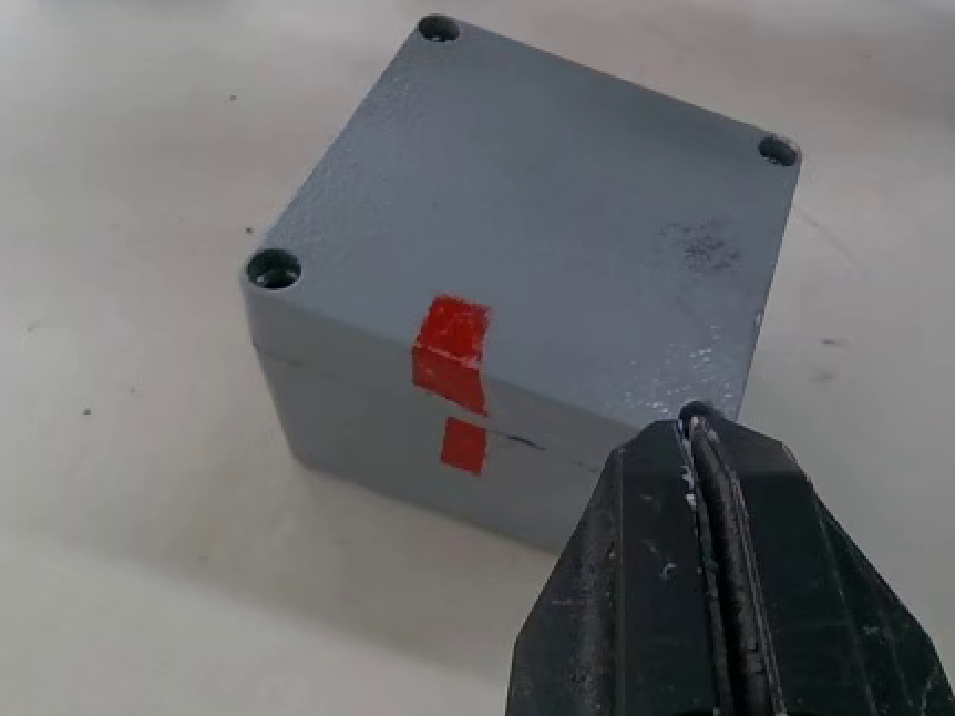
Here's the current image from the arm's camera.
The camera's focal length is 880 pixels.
Q1. Width of the grey box located at (524,256) please.
Options: 6.5 inches | 3.0 inches | 1.4 inches
A1. 3.0 inches

